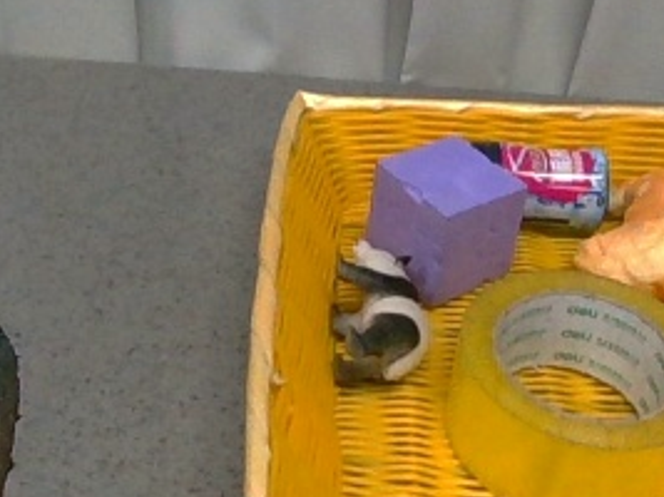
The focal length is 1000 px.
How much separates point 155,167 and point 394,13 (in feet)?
0.710

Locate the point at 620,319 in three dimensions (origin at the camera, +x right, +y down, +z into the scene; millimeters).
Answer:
(135, 33, 469)

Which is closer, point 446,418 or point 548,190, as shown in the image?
point 446,418

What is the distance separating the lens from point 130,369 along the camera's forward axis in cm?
49.1

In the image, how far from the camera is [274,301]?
436mm

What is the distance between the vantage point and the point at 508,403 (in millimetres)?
410

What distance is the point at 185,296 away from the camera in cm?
53.5

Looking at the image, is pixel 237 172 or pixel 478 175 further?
pixel 237 172

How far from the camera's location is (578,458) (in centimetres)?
39.9

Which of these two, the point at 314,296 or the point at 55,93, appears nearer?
the point at 314,296

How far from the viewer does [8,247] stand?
22.18 inches

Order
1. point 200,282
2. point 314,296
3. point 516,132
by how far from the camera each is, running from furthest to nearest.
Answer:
point 516,132 → point 200,282 → point 314,296

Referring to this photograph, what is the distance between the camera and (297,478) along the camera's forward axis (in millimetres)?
382

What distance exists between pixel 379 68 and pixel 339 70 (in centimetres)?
3.0

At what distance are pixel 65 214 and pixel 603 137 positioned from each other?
327 millimetres

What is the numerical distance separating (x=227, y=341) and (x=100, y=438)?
0.085m

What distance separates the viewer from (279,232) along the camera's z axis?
0.477 meters

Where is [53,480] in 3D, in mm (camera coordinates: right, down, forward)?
(-121, 100, 436)

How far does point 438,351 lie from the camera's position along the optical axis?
504 millimetres

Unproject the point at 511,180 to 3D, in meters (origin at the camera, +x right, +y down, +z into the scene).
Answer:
(0.094, -0.036, 0.519)

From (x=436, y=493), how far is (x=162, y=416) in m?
0.132

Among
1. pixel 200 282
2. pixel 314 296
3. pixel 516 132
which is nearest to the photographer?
pixel 314 296

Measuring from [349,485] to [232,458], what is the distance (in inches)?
2.24
